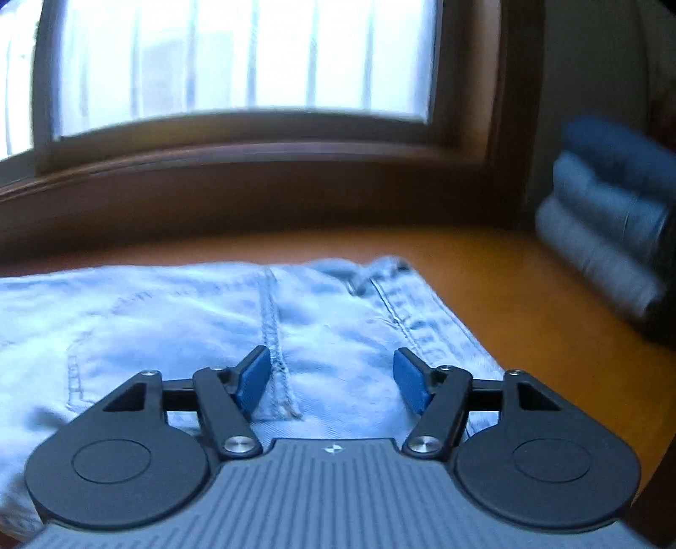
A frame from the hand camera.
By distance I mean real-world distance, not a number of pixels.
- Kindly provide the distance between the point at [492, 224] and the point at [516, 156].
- My estimate is 13.3 centimetres.
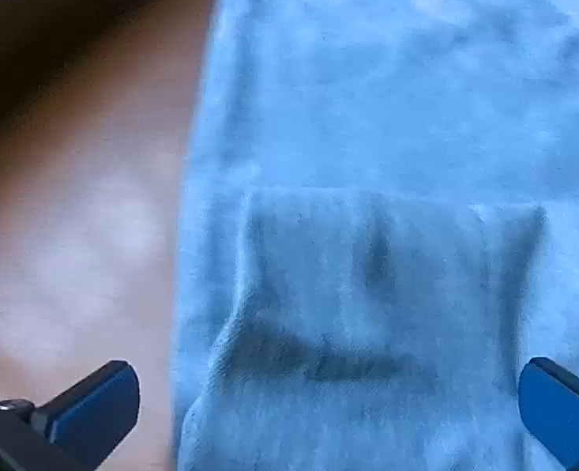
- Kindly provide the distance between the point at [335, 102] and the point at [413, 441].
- My estimate is 15.0 centimetres.
